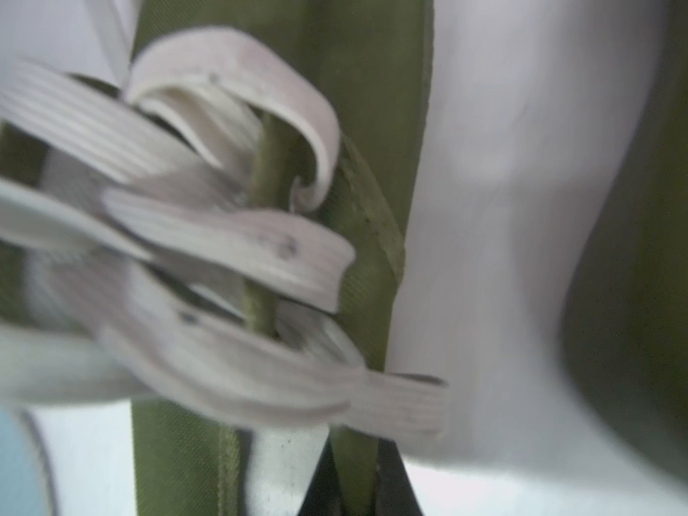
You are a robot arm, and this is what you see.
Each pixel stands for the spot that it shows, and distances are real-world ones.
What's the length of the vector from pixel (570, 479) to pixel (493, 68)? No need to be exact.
13 centimetres.
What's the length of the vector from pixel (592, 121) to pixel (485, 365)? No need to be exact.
8 centimetres.
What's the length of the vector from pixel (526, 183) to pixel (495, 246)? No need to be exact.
2 centimetres.
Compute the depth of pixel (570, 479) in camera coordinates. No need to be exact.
10 centimetres.
